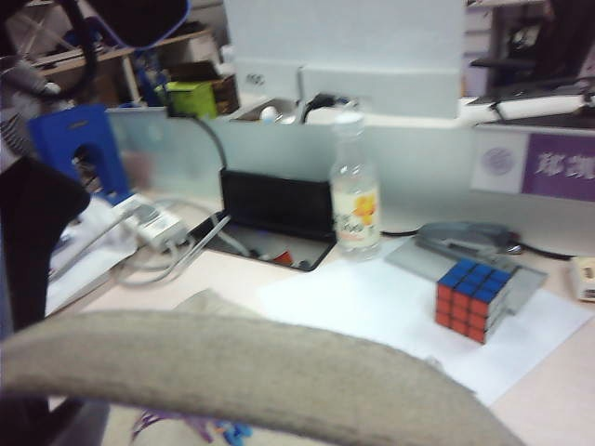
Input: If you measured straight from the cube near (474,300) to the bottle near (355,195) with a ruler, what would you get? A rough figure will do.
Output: 20 centimeters
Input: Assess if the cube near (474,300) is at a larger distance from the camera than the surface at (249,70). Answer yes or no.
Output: no
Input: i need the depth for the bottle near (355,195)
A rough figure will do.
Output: 55 centimeters
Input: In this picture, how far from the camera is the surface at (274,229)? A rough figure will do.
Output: 72 centimeters
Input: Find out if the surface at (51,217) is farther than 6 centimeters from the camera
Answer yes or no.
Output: yes
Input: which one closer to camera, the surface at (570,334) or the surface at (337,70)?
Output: the surface at (570,334)
